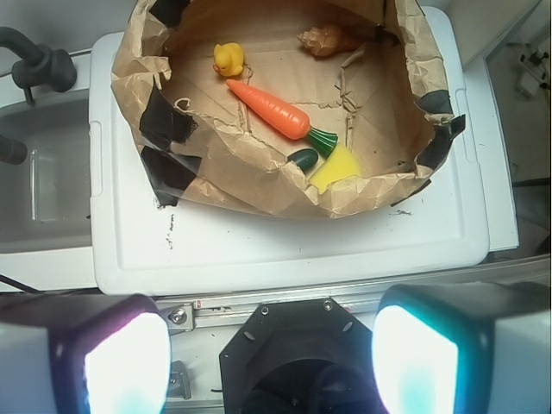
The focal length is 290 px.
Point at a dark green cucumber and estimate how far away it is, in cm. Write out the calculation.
Pixel: (303, 157)
Edge pixels: (295, 151), (314, 165)
Span in the image = sqrt((314 - 295)**2 + (165 - 151)**2) = 24 px
Actual span ~ 2.3 cm
Depth = focal length * actual span / span in the image = 290 * 2.3 / 24 = 27.8 cm
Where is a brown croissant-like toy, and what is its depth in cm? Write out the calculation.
Pixel: (326, 38)
Edge pixels: (303, 46), (353, 34)
Span in the image = sqrt((353 - 303)**2 + (46 - 34)**2) = 51 px
Actual span ~ 5.2 cm
Depth = focal length * actual span / span in the image = 290 * 5.2 / 51 = 29.6 cm
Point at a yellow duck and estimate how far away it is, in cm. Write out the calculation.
Pixel: (227, 58)
Edge pixels: (228, 43), (228, 77)
Span in the image = 77 - 43 = 34 px
Actual span ~ 3.3 cm
Depth = focal length * actual span / span in the image = 290 * 3.3 / 34 = 28.1 cm
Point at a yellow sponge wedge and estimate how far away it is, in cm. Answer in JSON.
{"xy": [336, 168], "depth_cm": 27.9}
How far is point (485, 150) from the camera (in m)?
0.288
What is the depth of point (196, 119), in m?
0.191
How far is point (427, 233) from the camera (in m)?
0.282
